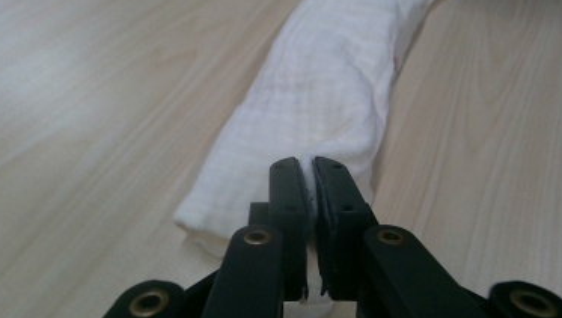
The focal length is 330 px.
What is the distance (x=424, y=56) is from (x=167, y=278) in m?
0.20

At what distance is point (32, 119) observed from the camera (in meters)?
0.16

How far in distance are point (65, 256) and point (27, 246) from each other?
1.7 cm

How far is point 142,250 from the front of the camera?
0.13 metres

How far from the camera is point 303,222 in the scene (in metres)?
0.08

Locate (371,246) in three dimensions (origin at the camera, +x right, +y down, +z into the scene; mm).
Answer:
(19, 18, 68)

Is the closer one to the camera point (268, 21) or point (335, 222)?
point (335, 222)

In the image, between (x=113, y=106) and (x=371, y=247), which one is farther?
(x=113, y=106)

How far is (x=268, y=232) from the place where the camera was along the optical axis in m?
0.07

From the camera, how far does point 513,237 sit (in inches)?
5.65

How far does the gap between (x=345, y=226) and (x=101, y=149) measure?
5.16 inches

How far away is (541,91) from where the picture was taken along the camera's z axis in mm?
199

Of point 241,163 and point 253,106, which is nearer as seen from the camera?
point 241,163

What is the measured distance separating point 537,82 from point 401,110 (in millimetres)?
95

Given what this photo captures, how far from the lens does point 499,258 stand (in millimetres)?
137

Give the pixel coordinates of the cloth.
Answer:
[332, 89]

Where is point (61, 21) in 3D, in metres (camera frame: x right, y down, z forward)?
(-0.144, -0.090, 0.209)

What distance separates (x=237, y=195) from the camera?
0.12 metres
